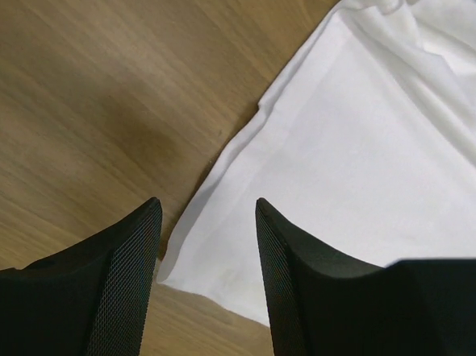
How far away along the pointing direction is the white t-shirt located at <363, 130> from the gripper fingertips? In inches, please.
About 3.7 inches.

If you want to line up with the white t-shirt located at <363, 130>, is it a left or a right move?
Right.

